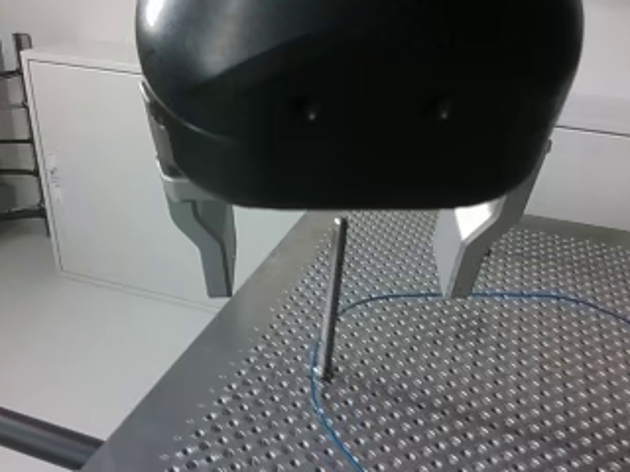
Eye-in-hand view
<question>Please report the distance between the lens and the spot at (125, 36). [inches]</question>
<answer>69.6</answer>
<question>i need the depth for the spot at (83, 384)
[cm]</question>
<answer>147.6</answer>
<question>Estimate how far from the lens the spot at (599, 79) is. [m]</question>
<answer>1.394</answer>
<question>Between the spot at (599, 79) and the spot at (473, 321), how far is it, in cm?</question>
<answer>99.6</answer>
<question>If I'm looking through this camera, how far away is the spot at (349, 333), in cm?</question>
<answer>60.3</answer>
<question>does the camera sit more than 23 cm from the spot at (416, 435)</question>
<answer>yes</answer>
